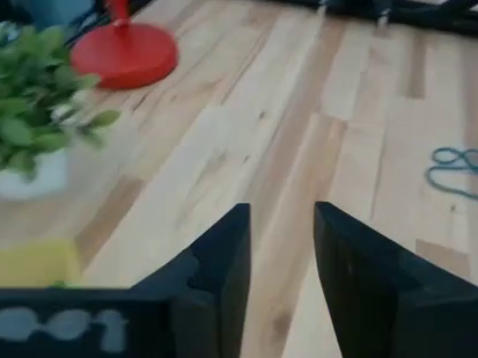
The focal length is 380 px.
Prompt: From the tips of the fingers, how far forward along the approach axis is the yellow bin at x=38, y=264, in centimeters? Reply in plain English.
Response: Measured along the approach axis, the fingertips are short of the yellow bin at x=38, y=264 by 12.6 centimeters.

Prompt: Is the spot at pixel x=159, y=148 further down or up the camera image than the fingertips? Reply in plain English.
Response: The spot at pixel x=159, y=148 is further up in the camera image.

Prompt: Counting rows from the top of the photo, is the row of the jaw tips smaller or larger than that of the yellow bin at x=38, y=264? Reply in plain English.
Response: The row number is smaller for the jaw tips.

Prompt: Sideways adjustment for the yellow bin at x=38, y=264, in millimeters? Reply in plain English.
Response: Seen from the wrist camera, the yellow bin at x=38, y=264 is offset from the fingertips by 162 millimeters to the left.

